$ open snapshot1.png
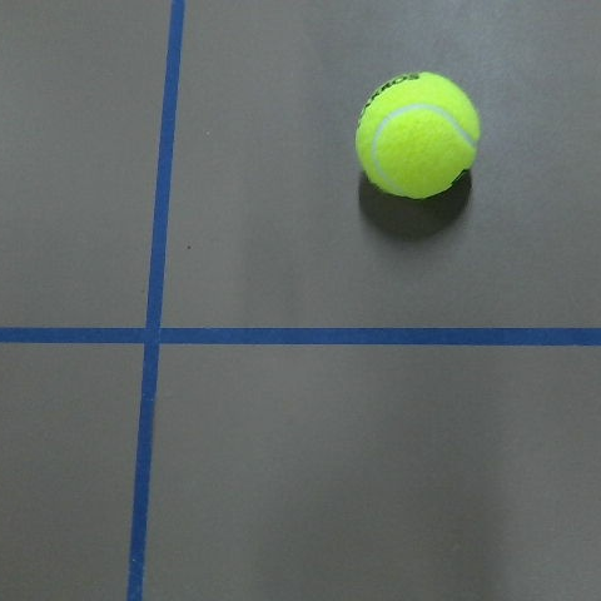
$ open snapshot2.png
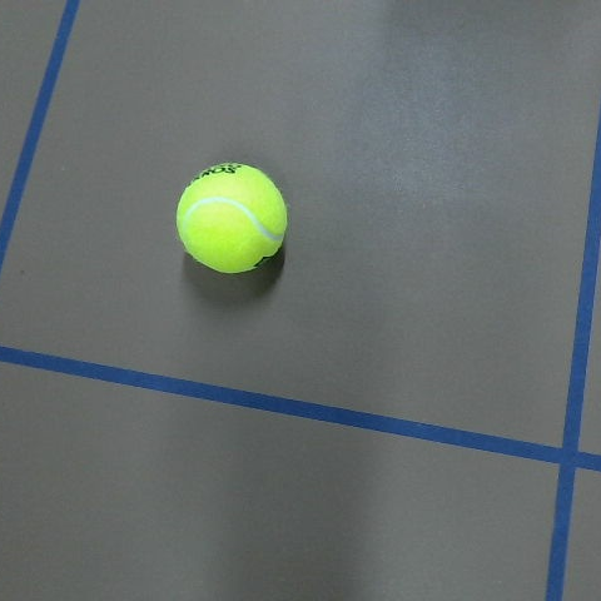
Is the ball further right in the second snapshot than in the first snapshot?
no
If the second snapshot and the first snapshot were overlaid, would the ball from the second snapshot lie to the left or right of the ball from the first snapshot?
left
